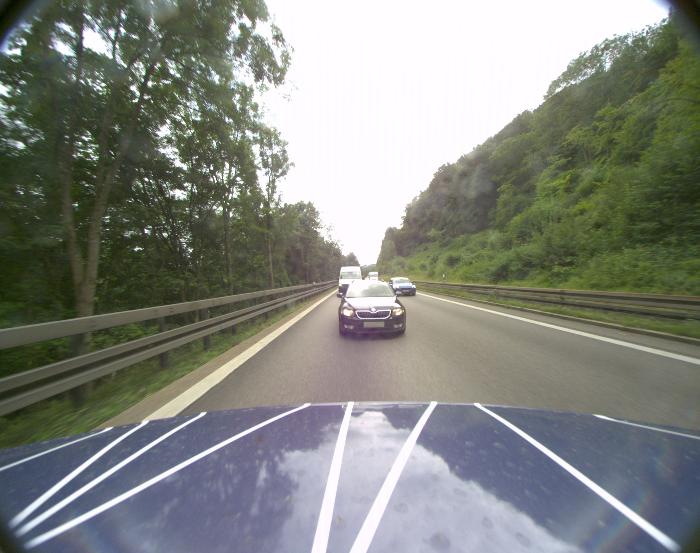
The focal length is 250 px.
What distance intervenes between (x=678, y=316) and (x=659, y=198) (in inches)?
287

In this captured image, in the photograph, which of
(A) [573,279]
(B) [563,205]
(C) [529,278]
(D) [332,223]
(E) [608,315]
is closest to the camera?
(E) [608,315]

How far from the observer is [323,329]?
314 inches

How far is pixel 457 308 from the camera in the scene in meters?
11.6

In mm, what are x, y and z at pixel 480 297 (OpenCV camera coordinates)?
(7095, 982, 13499)

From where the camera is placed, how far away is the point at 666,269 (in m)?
7.89

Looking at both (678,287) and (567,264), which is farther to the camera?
(567,264)

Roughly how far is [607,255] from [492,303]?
17.0ft

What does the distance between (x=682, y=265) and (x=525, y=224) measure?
2054 cm

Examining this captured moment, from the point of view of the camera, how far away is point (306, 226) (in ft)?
114

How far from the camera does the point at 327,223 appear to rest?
183 ft

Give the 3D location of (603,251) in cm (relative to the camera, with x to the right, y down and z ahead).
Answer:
(1168, -130, 1136)

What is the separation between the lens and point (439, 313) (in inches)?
405

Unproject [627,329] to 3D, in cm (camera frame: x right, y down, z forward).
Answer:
(674, 122, 601)

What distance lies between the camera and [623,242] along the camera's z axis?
421 inches

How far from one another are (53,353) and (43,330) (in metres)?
7.20

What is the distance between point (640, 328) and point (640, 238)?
6.98 meters

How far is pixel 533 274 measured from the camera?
49.6ft

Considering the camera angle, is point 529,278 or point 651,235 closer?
point 651,235

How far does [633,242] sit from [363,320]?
41.1ft

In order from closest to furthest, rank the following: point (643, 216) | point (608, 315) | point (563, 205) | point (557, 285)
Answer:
point (608, 315), point (643, 216), point (557, 285), point (563, 205)

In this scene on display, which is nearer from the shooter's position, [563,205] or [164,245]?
[164,245]

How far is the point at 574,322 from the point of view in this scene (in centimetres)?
736
